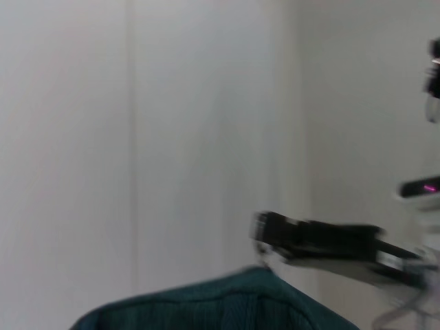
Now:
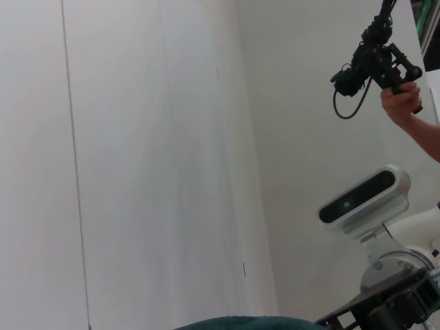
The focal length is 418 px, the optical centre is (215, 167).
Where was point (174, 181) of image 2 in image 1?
[219, 170]
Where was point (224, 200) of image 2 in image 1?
[269, 192]
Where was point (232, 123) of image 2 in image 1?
[280, 117]
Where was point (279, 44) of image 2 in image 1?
[332, 38]
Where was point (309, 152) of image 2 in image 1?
[359, 149]
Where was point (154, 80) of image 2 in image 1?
[204, 72]
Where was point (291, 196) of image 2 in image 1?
[339, 193]
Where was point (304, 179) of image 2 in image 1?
[353, 176]
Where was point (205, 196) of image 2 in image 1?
[249, 187]
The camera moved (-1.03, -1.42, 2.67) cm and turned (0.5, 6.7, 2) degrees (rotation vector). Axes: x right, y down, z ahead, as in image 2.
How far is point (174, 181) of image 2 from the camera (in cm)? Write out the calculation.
In image 1: (219, 170)
Lens distortion: small
Corrected for the turn = (219, 170) rotated by (-0.5, -6.7, -2) degrees = (170, 174)
Shift in y = 174 − 181 = -7 px, too small to triangulate
Depth ≈ 90.8 cm
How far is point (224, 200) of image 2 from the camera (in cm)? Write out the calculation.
In image 1: (269, 192)
Lens distortion: small
Corrected for the turn = (269, 192) rotated by (-0.5, -6.7, -2) degrees = (221, 194)
Shift in y = 194 − 200 = -6 px, too small to triangulate
Depth ≈ 120.0 cm
